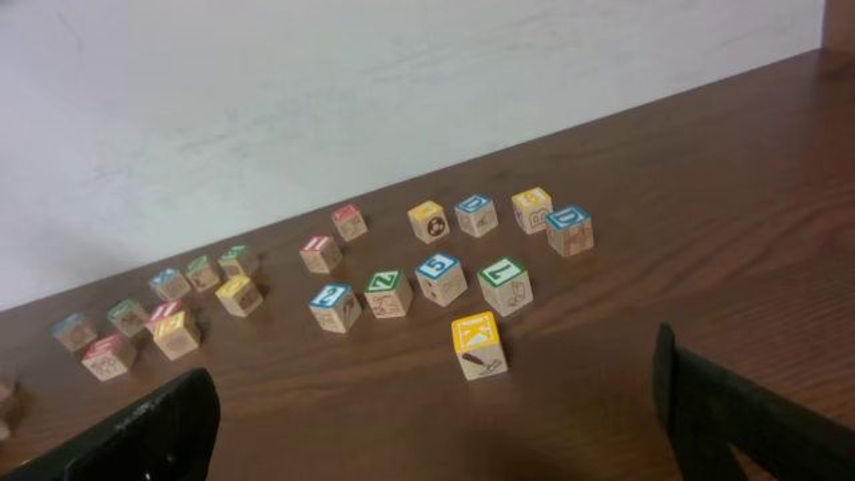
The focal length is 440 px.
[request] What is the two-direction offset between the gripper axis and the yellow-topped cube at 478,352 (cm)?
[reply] right: 3.6 / down: 11.6
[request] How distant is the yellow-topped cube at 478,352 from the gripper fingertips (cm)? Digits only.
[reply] 20.0
